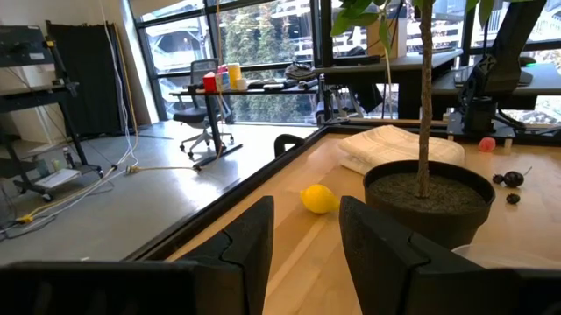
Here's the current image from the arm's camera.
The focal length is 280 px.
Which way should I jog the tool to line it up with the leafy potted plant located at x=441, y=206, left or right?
right

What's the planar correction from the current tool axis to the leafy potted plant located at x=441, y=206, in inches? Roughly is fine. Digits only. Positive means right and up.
[6, -3]

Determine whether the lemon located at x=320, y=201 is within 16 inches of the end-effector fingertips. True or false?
true

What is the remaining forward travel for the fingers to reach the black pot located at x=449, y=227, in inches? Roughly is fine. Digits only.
4

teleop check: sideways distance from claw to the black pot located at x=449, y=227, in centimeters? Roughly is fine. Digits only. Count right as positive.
13

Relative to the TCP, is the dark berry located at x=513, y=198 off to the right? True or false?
true

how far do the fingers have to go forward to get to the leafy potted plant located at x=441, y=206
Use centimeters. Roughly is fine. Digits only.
14

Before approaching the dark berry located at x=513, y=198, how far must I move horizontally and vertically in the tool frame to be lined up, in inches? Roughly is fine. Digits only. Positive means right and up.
[13, -5]

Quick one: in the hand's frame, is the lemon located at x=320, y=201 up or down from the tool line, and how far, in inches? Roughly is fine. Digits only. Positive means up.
-6

